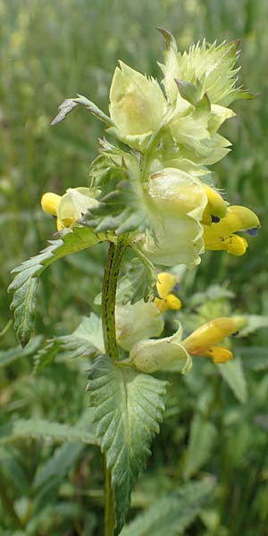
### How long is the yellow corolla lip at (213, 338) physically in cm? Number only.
1.3

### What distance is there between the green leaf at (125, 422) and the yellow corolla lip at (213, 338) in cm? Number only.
3.1

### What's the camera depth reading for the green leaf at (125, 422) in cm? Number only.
15.7

